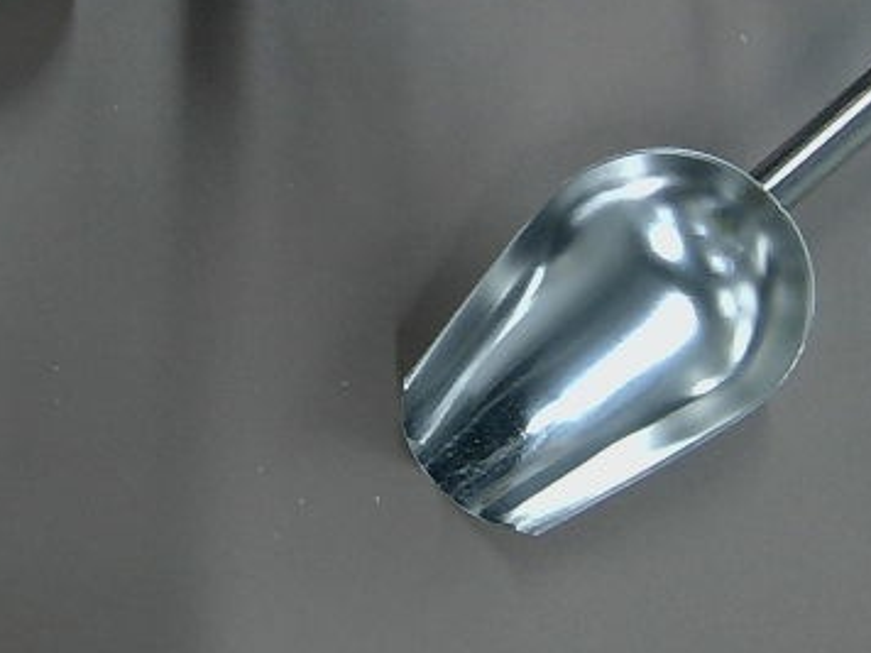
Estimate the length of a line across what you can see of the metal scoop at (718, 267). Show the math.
Physical size ≈ 8.9 cm
Edge pixels: (648, 150), (785, 378)
Size in pixels = √((785 − 648)² + (378 − 150)²) = 266 px
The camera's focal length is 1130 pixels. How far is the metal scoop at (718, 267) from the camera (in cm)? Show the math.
Depth = focal length × physical size ÷ size in pixels = 1130 × 8.9 ÷ 266 = 37.8 cm
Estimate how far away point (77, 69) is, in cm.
43.9
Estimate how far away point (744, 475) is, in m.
0.410
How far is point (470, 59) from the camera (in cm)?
43.9
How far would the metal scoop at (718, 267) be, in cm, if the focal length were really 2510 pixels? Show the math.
Depth = focal length × physical size ÷ size in pixels = 2510 × 8.9 ÷ 266 = 84.0 cm
